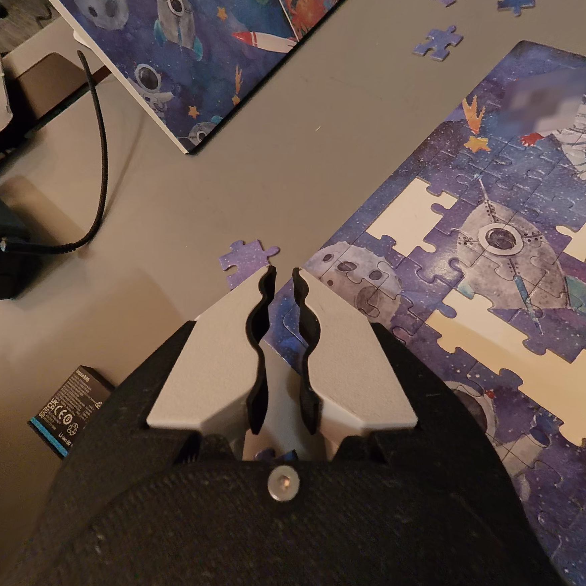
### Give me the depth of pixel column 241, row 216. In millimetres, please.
198 millimetres.

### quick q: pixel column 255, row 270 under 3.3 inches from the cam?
No.

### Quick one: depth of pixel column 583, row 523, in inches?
4.5 inches.

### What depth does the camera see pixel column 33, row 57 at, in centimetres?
32.9 centimetres.

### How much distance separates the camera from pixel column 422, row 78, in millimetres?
219 millimetres.

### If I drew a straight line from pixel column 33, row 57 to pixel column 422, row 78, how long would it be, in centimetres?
44.7 centimetres.

